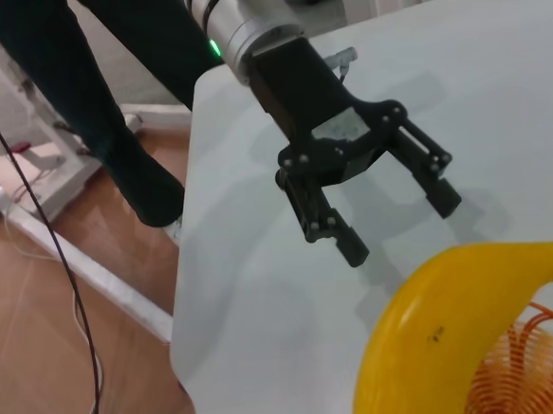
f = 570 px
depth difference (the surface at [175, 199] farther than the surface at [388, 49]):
0.9 m
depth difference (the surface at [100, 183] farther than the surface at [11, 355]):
0.4 m
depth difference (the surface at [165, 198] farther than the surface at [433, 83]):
1.0 m
